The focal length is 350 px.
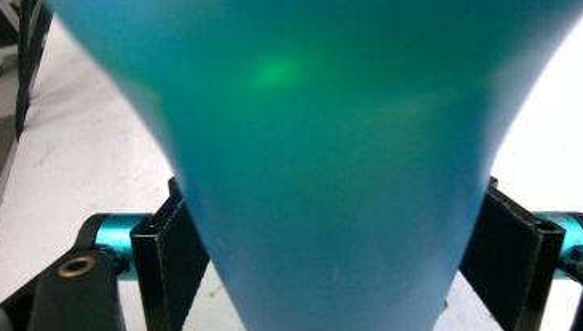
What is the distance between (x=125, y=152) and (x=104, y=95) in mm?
87

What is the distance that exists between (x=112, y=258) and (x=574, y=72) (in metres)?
0.319

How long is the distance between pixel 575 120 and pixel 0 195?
5.489ft

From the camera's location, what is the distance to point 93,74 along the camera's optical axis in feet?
1.077

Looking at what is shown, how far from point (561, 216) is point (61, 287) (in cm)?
10.8

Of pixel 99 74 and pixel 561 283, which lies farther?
pixel 99 74

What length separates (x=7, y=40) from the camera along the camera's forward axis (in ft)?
5.382

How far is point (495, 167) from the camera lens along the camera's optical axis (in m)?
0.204

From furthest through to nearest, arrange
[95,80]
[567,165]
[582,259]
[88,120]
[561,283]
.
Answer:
[95,80], [88,120], [567,165], [561,283], [582,259]

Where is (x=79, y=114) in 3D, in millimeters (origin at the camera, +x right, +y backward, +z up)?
(-175, -285, 42)

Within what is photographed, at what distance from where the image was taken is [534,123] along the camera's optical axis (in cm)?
22.5

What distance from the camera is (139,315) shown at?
16.5 centimetres

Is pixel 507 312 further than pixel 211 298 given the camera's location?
No

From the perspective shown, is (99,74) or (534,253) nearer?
(534,253)

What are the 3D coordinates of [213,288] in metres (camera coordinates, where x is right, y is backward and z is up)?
(-0.039, -0.171, -0.061)

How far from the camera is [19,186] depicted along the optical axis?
23.5 cm

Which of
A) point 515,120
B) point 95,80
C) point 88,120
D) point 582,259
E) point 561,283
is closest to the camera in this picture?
point 582,259

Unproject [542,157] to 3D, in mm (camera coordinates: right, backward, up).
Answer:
(149, -205, 5)

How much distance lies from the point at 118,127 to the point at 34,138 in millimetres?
69

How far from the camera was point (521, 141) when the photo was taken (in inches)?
8.48

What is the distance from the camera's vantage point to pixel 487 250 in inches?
3.49

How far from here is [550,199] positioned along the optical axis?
18.5 centimetres

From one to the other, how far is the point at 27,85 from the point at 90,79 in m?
0.052
